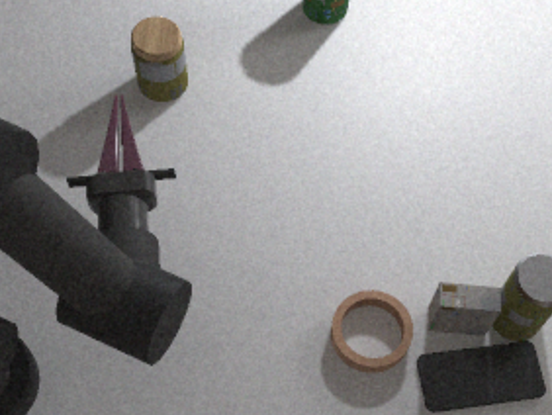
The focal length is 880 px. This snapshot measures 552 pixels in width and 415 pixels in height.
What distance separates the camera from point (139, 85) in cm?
119.8

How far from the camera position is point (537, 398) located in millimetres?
1025

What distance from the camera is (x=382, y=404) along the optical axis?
40.14 inches

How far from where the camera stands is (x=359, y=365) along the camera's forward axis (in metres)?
1.022

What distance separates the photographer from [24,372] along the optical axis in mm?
993

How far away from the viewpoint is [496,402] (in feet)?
3.333

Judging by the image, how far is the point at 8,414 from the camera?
0.971 meters

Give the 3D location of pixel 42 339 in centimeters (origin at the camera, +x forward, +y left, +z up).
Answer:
(104.9, 27.4, -15.7)

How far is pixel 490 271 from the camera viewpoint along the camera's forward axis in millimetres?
1106

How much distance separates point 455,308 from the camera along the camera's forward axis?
996mm

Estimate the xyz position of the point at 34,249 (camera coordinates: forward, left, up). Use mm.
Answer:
(811, 217, -39)
